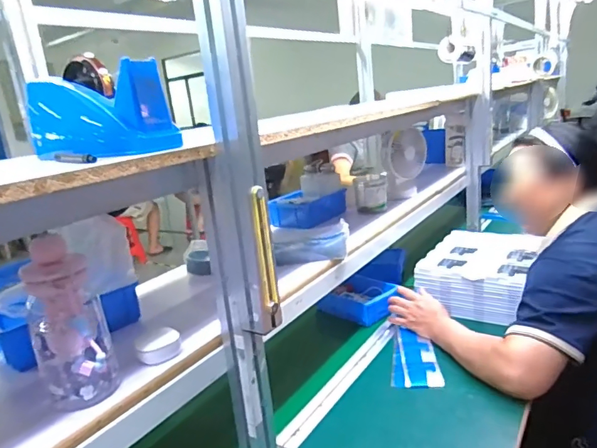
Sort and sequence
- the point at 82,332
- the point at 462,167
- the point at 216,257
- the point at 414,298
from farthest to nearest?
the point at 462,167 → the point at 414,298 → the point at 216,257 → the point at 82,332

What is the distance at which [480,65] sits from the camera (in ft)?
4.749

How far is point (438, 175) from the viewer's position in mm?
1675

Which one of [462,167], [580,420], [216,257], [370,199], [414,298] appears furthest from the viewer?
[462,167]

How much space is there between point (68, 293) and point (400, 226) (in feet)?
2.586

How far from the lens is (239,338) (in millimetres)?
628

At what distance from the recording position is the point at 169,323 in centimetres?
75.2

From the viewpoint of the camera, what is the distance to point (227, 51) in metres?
0.520

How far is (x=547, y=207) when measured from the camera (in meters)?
0.969

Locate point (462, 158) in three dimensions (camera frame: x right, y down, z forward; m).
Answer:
(0.561, -0.224, 1.595)

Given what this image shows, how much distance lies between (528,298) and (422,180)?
902 millimetres

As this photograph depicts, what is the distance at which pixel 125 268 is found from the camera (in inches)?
27.42

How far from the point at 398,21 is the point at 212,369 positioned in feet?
5.507

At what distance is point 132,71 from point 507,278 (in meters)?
0.859

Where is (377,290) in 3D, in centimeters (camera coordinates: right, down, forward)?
(20.0, 17.0, 118.5)

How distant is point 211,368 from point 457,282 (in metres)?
0.649

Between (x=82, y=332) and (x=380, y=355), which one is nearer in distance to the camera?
(x=82, y=332)

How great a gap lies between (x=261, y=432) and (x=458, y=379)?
0.392 meters

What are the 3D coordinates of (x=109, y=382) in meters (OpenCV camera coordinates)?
(-0.220, 0.185, 0.543)

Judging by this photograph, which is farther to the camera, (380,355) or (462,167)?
(462,167)

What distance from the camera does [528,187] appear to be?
3.183ft

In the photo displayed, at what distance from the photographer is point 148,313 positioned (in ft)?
2.463

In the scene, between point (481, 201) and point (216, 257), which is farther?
point (481, 201)
